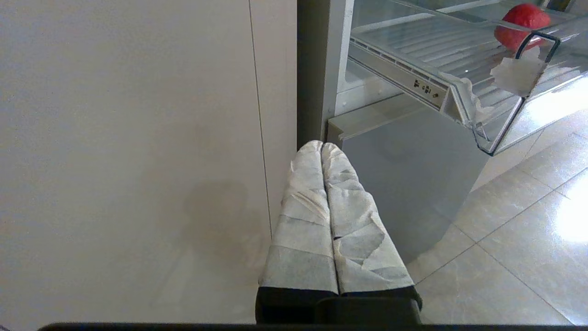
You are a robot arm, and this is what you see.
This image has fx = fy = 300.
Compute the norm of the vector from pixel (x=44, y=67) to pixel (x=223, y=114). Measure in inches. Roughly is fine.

7

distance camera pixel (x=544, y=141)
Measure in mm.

1444

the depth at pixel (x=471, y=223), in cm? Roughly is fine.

125

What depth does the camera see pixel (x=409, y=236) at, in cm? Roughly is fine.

95

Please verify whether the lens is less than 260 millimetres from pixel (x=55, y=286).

no

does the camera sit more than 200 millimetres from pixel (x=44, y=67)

yes

